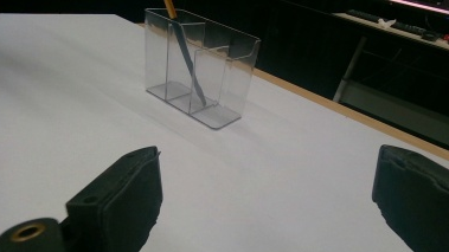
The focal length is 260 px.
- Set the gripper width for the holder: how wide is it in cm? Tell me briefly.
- The holder is approximately 13.2 centimeters in width.
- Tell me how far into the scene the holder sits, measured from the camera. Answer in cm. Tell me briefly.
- The holder is at a depth of 26.3 centimeters.
